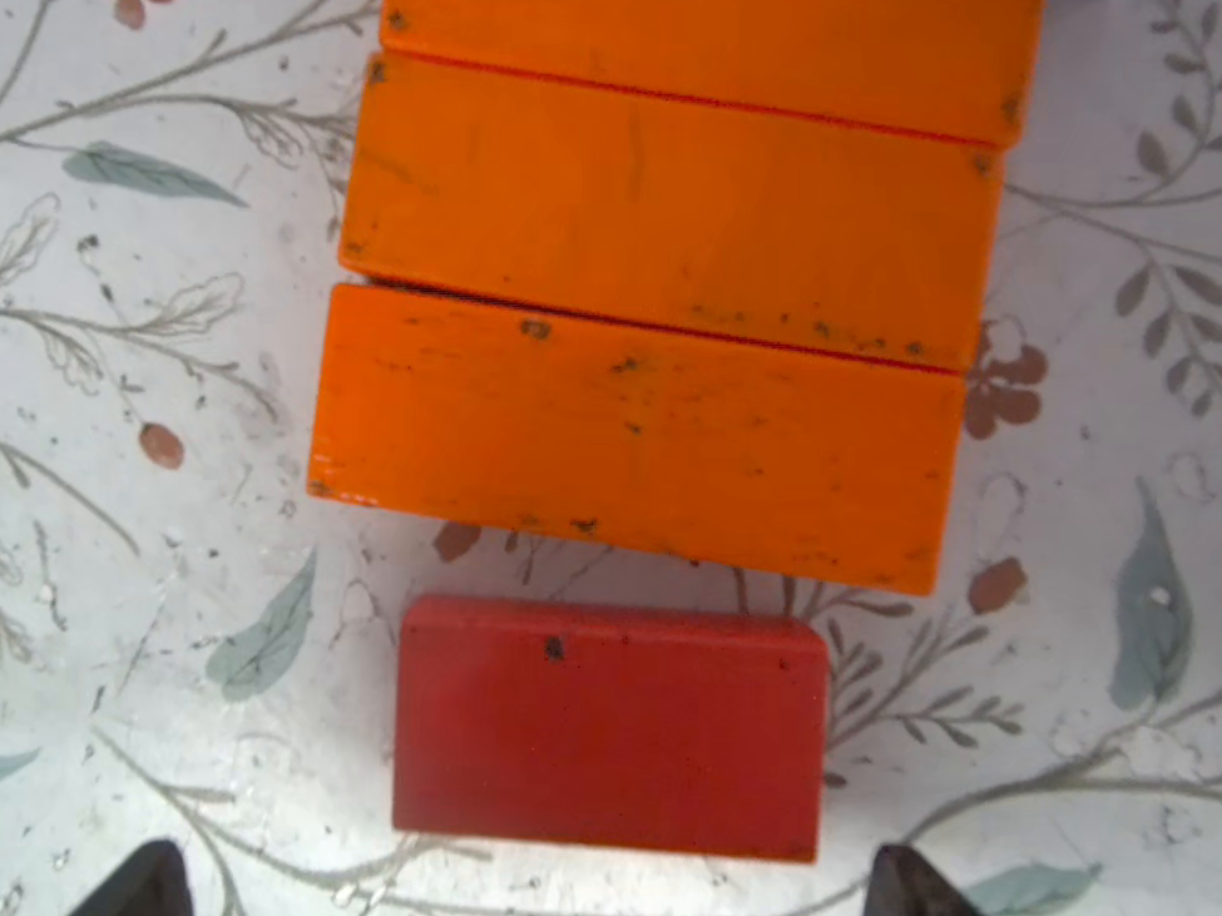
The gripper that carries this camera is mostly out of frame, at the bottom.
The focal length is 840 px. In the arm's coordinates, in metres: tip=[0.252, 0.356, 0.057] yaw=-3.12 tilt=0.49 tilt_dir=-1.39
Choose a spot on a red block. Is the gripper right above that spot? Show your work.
Red block: pixel (584, 724)
Going straight down, the gripper lands at: (549, 808)
Offset right in the picture ~ 0.004 m
Offset up in the picture ~ 0.011 m
Picture right, in the arm's axes = (cos(yaw), sin(yaw)) = (cos(-3.12), sin(-3.12)) = (-1.000, -0.022)
Picture up, in the arm's axes = (-sin(yaw), cos(yaw)) = (0.022, -1.000)
Move = offset right * picture right + offset up * picture up = 0.004 * (-1.000, -0.022) + 0.011 * (0.022, -1.000) = (-0.004, -0.011) m
Target = tip + move = (0.252, 0.356) + (-0.004, -0.011) = (0.248, 0.345) m
Length of the move = sqrt((-0.004)**2 + (-0.011)**2) = 0.012 m
Lined up (within 0.02 m)? 0.012 < 0.02, so yes
